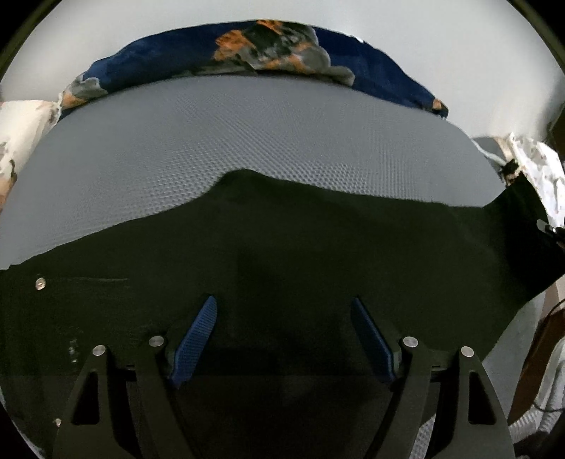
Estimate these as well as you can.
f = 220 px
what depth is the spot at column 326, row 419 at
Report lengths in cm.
9.8 cm

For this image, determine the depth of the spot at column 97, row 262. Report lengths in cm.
12.5 cm

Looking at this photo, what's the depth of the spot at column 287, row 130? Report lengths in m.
0.249 m

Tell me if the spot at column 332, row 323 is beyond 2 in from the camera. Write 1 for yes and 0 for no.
1

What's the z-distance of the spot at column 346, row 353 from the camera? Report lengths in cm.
12.7 cm

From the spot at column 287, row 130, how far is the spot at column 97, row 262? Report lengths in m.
0.250 m

